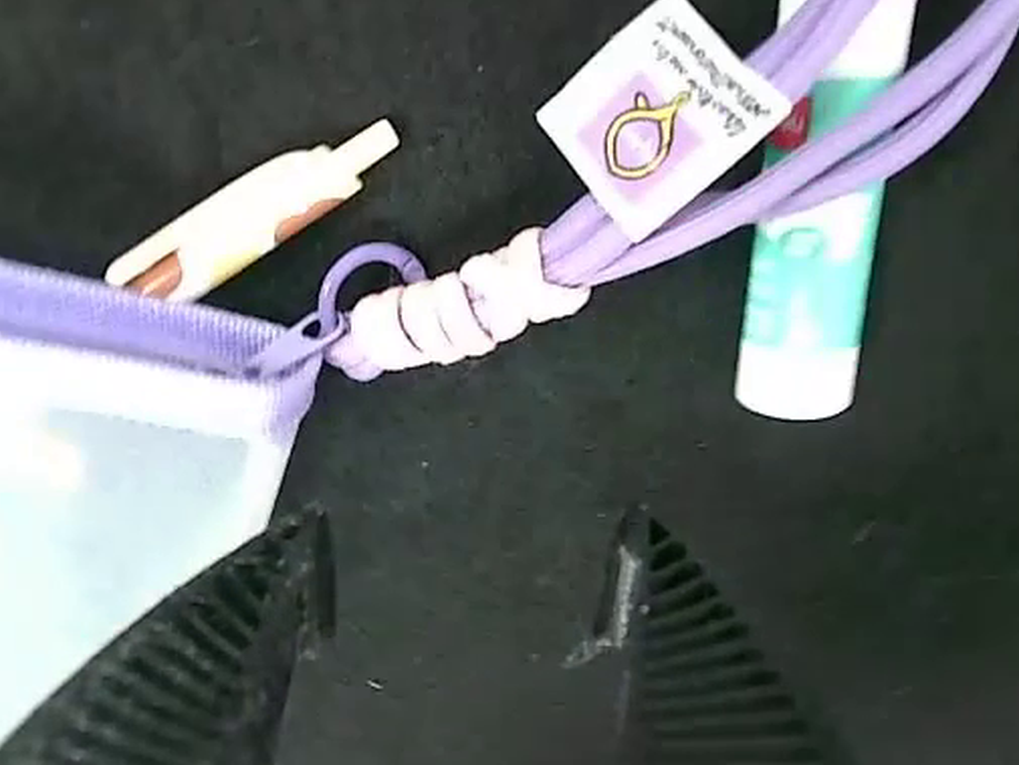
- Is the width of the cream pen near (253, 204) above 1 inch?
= no
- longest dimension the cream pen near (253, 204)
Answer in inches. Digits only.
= 2.2
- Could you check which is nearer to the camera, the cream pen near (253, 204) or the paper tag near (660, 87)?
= paper tag
